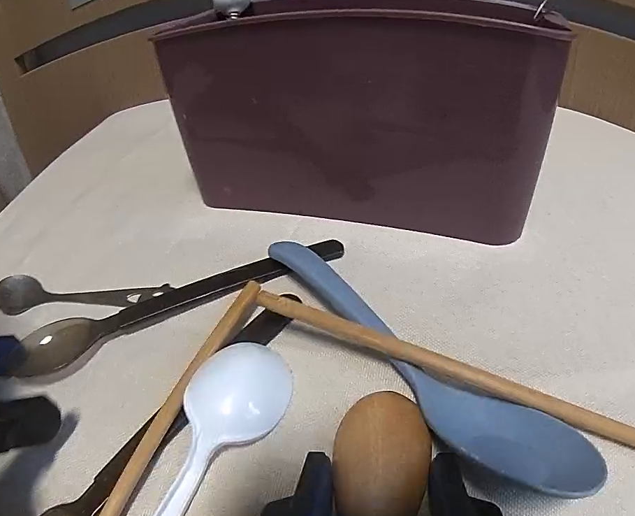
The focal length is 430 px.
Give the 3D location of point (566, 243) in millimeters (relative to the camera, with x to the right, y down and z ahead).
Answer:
(122, -12, 190)

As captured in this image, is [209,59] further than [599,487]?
Yes

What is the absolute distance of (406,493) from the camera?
101 mm

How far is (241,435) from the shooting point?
4.97 inches

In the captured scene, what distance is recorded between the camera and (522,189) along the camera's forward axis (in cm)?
17.3

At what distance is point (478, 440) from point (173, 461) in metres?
0.10

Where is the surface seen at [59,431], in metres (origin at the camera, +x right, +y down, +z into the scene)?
(-0.107, 0.061, 0.142)

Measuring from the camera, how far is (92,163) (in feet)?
1.12

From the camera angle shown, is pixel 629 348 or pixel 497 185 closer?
pixel 629 348

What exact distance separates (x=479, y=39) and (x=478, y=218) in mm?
83

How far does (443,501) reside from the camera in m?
0.09

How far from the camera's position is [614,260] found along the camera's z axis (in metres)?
0.18

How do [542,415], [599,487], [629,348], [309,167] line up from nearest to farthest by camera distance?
[599,487]
[542,415]
[629,348]
[309,167]

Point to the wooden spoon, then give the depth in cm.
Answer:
(381, 463), 10.6 cm

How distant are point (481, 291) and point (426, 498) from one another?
0.09 meters

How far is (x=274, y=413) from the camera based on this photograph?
13.4cm

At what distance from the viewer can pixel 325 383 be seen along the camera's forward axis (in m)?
0.14

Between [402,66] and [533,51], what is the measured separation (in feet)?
0.16

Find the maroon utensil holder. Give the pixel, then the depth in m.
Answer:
(362, 119), 0.175 m
